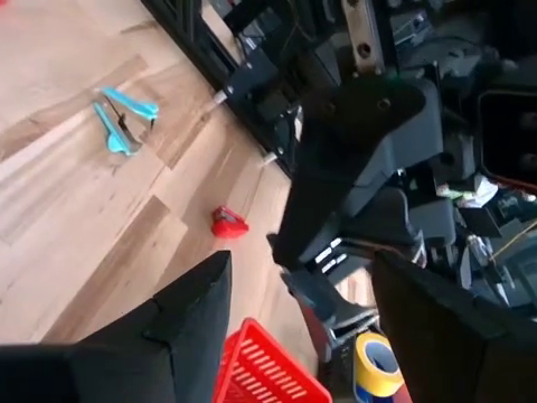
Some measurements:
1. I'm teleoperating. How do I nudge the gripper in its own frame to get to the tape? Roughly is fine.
For the tool tip to get to the tape, move it 4 inches right, 9 inches down and 7 inches forward.
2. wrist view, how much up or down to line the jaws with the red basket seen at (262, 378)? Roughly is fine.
The gripper's vertical error to the red basket, expressed in its own frame, is 7 inches down.
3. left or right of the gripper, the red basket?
With respect to the fingers, the red basket is located on the left.
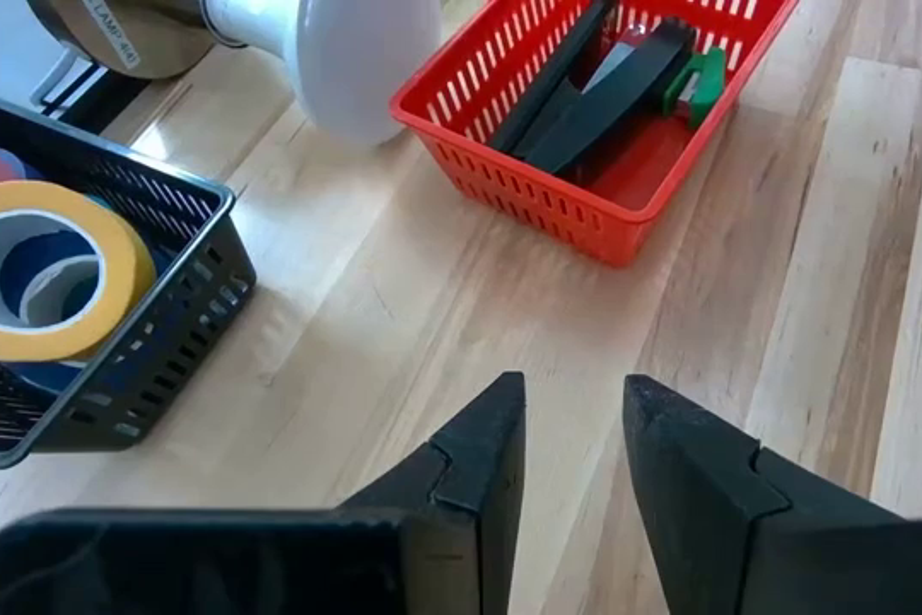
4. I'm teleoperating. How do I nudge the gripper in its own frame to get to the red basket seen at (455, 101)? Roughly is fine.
For the tool tip to get to the red basket seen at (455, 101), move it 2 inches left, 2 inches up and 7 inches forward.
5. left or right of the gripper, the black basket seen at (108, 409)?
With respect to the fingers, the black basket seen at (108, 409) is located on the left.
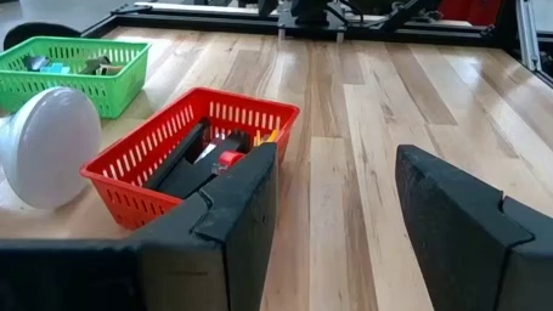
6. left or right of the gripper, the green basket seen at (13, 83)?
With respect to the fingers, the green basket is located on the left.
